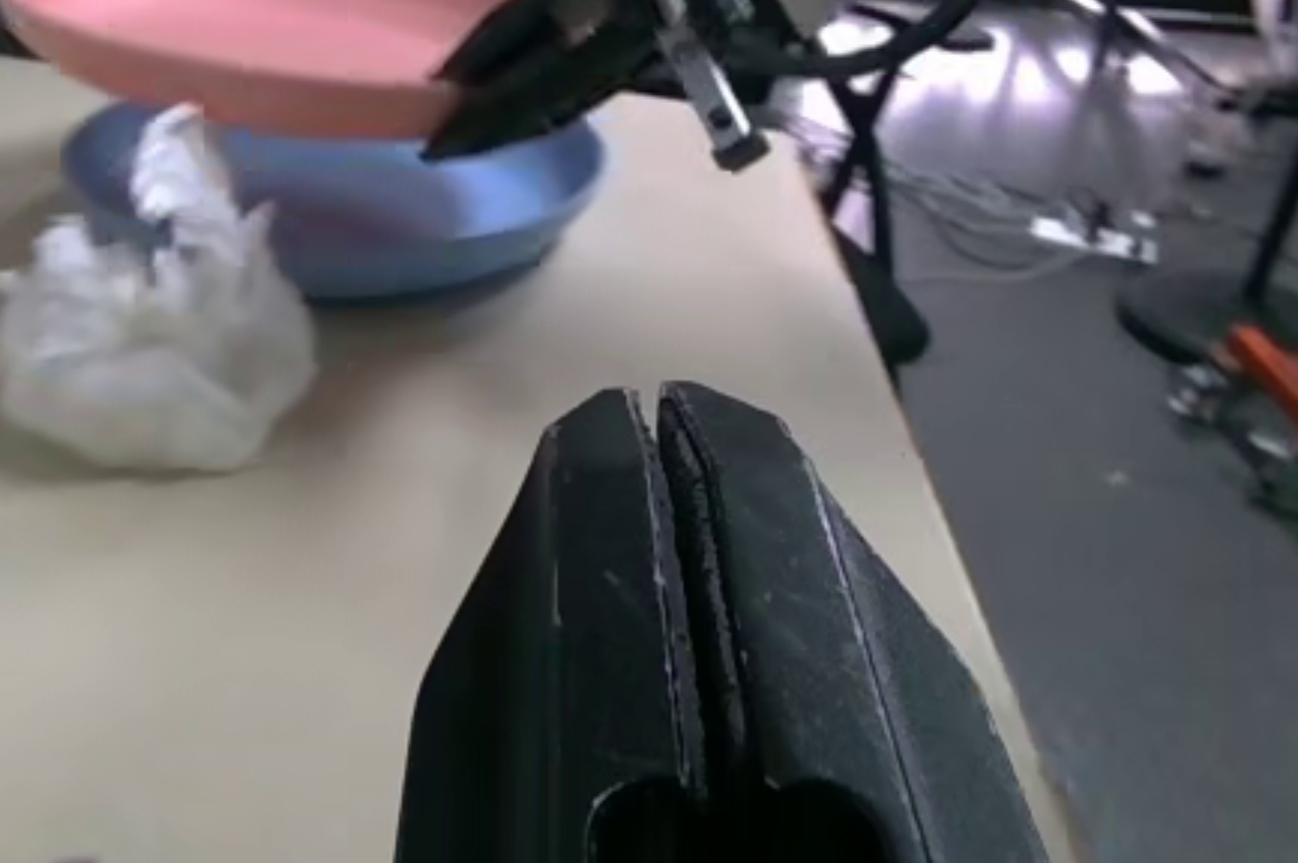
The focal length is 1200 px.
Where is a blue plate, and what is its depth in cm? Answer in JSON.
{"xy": [484, 232], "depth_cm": 37.3}
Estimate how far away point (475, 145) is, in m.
0.34
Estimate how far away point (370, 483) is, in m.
0.30
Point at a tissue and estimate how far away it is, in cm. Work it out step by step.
Location: (163, 358)
Opposite edges: (52, 438), (269, 226)
Span in the image = √((269 - 52)² + (438 - 226)²) = 303 px
True span ≈ 7.5 cm
Depth = focal length · true span / span in the image = 1200 · 7.5 / 303 = 29.7 cm
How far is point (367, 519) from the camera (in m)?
0.29
